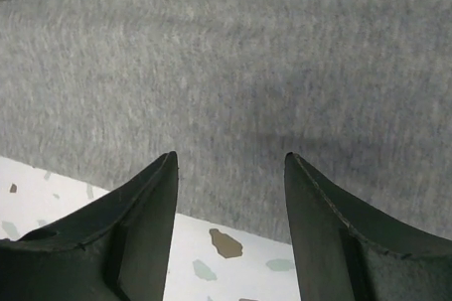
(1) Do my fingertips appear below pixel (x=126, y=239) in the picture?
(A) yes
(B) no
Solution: B
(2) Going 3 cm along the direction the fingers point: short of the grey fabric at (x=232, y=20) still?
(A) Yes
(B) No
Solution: A
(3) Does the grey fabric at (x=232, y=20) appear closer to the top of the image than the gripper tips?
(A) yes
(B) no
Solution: A
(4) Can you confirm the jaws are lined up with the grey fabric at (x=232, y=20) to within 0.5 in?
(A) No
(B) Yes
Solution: A
